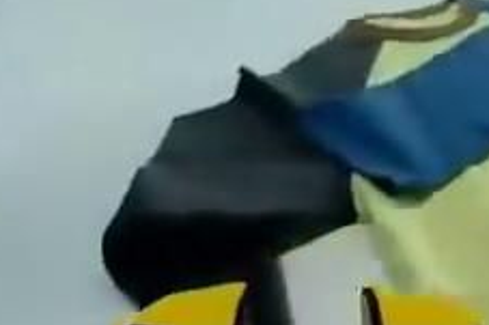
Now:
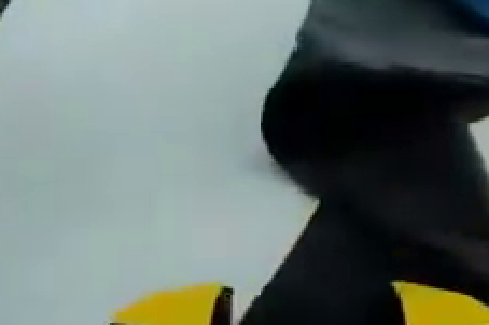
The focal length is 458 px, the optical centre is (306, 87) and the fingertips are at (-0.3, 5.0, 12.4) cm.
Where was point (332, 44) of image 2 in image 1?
[158, 188]
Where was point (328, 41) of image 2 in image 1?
[155, 185]
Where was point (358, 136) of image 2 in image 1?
[179, 267]
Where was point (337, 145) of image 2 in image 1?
[168, 276]
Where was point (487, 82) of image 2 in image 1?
[301, 215]
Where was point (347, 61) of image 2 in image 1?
[162, 210]
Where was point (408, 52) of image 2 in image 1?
[226, 193]
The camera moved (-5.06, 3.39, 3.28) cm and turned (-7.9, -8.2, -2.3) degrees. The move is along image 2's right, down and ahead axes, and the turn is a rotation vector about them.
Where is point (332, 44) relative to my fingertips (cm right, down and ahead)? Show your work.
Same point in image 1: (158, 188)
Lens distortion: too large to triangulate
Estimated depth ~ 17.5 cm
Right of the camera = (x - centre x) * depth / focal length = (332 - 306) * 17.5 / 458 = 1.0 cm
Down from the camera = (y - centre y) * depth / focal length = (44 - 87) * 17.5 / 458 = -1.6 cm
From the fingertips = (right, down, depth) - fingertips = (1.0, -1.6, 17.5) - (-0.3, 5.0, 12.4) = (1.3, -6.6, 5.1) cm
Between the fingers? no
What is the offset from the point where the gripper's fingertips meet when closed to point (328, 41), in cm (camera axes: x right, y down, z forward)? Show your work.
Same point in image 1: (155, 185)
Lens distortion: too large to triangulate
Estimated depth ~ 17.7 cm
Right of the camera = (x - centre x) * depth / focal length = (328 - 306) * 17.7 / 458 = 0.9 cm
Down from the camera = (y - centre y) * depth / focal length = (41 - 87) * 17.7 / 458 = -1.8 cm
From the fingertips = (right, down, depth) - fingertips = (0.9, -1.8, 17.7) - (-0.3, 5.0, 12.4) = (1.2, -6.8, 5.3) cm
Between the fingers? no
